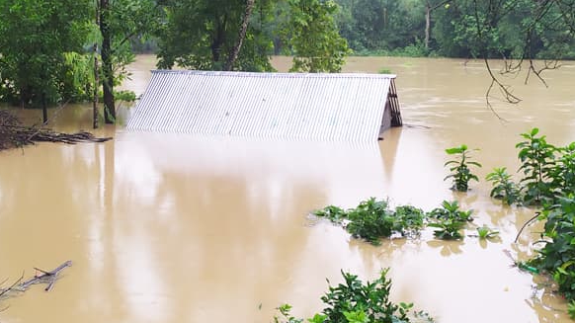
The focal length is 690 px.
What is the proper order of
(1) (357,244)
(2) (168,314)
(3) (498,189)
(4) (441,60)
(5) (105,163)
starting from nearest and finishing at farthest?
(2) (168,314)
(1) (357,244)
(3) (498,189)
(5) (105,163)
(4) (441,60)

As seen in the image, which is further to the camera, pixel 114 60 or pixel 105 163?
pixel 114 60

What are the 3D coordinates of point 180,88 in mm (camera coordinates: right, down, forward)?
(-2072, -1412, 13080)

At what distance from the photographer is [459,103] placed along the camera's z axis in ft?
56.4

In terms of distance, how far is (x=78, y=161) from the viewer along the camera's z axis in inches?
389

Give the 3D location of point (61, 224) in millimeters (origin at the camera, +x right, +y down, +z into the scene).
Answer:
(-2263, 633, 6759)

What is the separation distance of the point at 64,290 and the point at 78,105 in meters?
11.0

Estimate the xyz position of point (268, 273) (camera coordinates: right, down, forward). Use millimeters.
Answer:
(-158, 891, 5506)

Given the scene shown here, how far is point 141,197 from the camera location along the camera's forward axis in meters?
7.86

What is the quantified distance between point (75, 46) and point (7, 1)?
1408 millimetres

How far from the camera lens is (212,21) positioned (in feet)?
50.8

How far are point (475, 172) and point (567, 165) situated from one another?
2841mm

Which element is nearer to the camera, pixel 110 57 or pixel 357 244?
pixel 357 244

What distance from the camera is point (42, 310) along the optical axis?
465 cm

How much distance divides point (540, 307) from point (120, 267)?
320cm

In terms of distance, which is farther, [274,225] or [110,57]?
[110,57]

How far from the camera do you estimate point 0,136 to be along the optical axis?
1050 centimetres

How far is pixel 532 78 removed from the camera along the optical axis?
2200 cm

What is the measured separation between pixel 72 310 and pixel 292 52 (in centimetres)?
1263

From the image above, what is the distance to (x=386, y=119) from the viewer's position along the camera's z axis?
12.7m

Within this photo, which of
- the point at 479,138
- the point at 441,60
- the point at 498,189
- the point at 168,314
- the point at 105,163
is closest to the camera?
the point at 168,314

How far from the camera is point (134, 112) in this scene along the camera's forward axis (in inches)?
504

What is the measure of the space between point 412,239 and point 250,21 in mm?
10376
